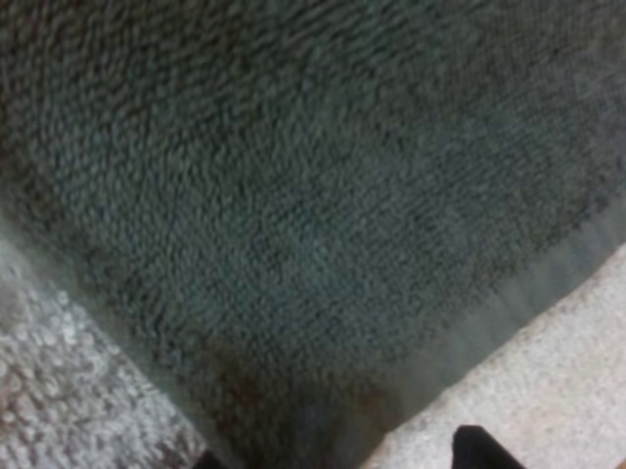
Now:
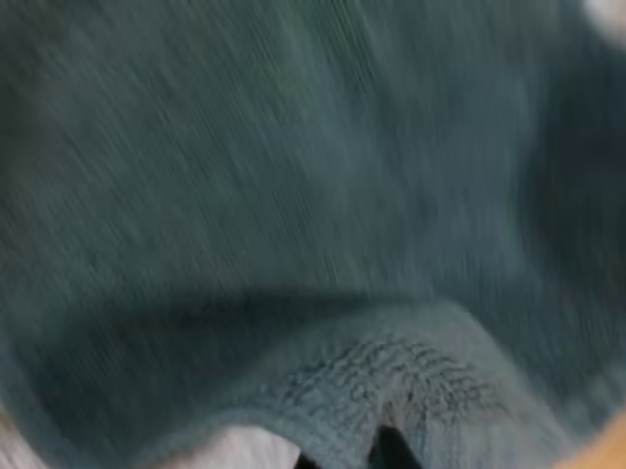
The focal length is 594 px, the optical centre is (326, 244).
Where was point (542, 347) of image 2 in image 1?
out of view
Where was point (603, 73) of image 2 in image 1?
out of view
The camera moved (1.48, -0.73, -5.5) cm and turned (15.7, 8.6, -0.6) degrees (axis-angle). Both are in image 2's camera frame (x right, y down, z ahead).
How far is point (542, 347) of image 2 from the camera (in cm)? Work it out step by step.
In image 1: out of view, so can't triangulate
Estimated depth ~ 17.0 cm
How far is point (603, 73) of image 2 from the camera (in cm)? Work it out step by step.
In image 1: out of view, so can't triangulate
Estimated depth ~ 18.0 cm
